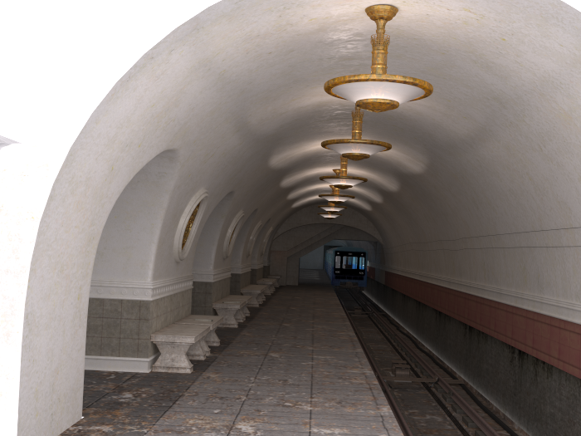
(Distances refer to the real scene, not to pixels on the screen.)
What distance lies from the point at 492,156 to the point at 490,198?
5.79 ft

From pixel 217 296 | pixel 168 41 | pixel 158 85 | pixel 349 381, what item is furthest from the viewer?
pixel 217 296

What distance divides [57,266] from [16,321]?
1.42 meters

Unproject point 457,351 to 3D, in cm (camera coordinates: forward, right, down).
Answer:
(1735, 398, 318)

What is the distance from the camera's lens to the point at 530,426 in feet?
37.3

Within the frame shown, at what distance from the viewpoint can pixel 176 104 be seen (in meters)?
7.35

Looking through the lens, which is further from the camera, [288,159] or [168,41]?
[288,159]

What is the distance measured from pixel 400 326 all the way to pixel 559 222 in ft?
63.0

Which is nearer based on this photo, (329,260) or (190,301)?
(190,301)

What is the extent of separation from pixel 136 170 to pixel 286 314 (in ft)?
41.7

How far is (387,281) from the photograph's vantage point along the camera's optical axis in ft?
112

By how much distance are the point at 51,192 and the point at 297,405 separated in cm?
389

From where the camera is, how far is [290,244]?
35.4 m

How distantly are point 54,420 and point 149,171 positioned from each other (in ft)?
12.5

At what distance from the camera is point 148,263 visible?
10.0 metres

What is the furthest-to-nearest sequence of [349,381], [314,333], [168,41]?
[314,333], [349,381], [168,41]

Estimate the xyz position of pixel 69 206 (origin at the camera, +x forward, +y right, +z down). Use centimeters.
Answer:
(621, -185, -10)

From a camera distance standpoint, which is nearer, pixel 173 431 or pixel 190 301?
pixel 173 431

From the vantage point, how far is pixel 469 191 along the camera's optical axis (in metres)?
13.4

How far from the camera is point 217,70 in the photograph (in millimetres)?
7326

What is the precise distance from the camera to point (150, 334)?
396 inches

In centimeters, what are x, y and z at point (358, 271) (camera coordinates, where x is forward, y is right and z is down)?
(4479, 413, 324)

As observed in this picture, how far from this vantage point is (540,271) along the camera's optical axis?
35.4 feet
